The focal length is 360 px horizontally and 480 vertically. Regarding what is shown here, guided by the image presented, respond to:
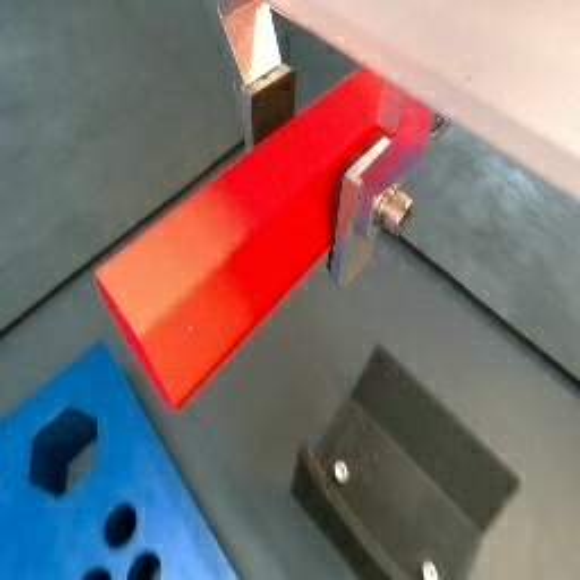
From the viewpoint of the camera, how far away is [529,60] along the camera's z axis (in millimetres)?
55

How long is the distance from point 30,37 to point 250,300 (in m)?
0.333

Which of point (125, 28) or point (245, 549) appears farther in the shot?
point (125, 28)

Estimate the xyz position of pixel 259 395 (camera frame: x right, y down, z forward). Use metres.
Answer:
(-0.020, 0.065, 0.299)

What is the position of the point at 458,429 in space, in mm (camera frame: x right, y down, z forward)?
(128, 75, 257)

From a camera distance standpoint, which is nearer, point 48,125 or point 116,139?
point 48,125

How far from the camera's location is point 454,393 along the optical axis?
30.8 cm

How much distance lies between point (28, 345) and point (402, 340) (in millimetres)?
334

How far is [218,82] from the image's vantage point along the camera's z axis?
16.22 inches

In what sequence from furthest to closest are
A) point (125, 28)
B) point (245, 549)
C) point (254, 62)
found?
point (125, 28) → point (245, 549) → point (254, 62)

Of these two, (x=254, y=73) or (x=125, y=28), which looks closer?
(x=254, y=73)

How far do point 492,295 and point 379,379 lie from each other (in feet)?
0.476

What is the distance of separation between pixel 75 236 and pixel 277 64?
0.919 ft

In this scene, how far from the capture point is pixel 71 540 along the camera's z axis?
0.658ft

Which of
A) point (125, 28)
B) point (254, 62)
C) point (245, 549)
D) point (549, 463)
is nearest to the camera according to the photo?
point (254, 62)

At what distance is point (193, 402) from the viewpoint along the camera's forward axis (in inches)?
11.54

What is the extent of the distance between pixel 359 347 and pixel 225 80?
0.918 ft

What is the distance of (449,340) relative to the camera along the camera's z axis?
332mm

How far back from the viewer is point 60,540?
0.200 meters

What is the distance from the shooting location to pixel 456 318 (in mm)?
344

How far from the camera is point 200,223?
106mm

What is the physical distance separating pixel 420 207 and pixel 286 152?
0.283m

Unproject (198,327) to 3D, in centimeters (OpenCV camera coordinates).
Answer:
(-2.4, 0.7, 10.0)
